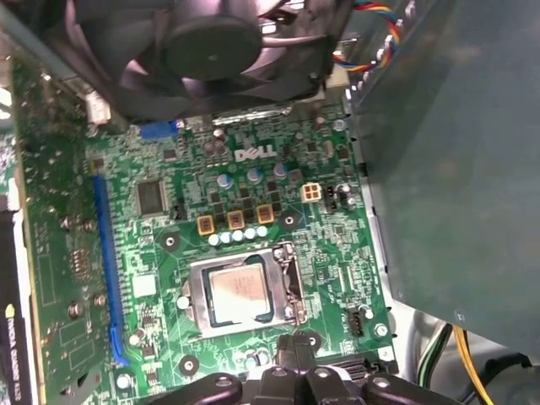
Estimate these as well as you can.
Question: Tell me the distance from the viewpoint to the black fan seen at (212, 43). Round it.
Answer: 4 inches.

Question: Tell me the distance from the viewpoint to the cpu seen at (240, 294). Round it.
Answer: 8 inches.

Question: Tell me the distance from the viewpoint to pixel (411, 321). Round it.
Answer: 9 inches.

Question: Tell me the distance from the viewpoint to pixel (128, 258). Round it.
Answer: 8 inches.

Question: Tell me the distance from the viewpoint to pixel (348, 137). Round it.
Answer: 9 inches.

